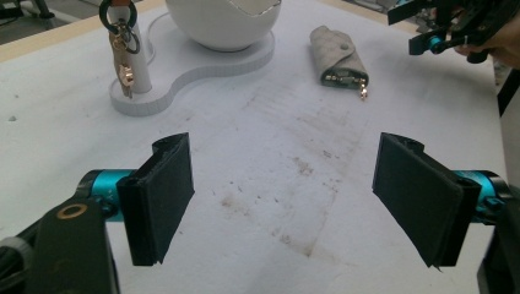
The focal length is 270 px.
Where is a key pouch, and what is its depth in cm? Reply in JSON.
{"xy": [341, 70], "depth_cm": 32.0}
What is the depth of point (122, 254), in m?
0.169
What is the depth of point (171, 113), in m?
0.261
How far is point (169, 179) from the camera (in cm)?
8.5
